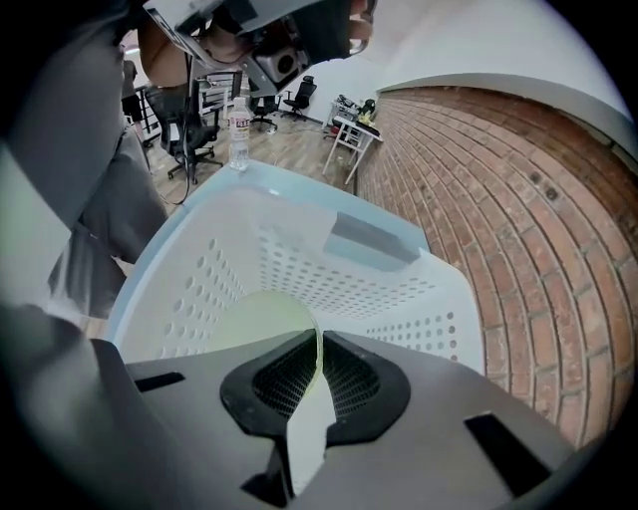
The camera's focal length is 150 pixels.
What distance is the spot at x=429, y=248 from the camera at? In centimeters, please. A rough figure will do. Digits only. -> 50
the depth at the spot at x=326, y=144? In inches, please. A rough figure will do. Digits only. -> 96
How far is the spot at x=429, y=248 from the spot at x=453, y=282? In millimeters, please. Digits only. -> 467
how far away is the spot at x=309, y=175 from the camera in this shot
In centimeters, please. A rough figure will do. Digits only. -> 173
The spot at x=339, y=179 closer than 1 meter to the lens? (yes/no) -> no
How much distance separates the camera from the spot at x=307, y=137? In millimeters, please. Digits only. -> 2389
